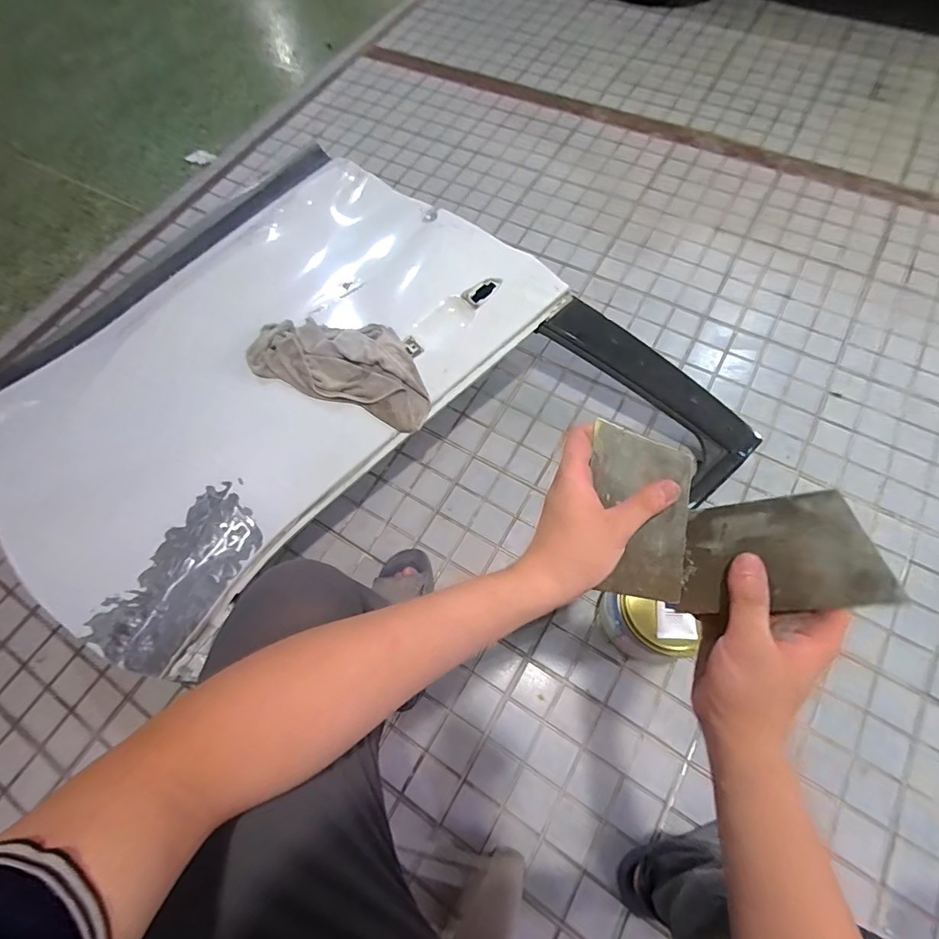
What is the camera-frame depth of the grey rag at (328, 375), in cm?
89.3
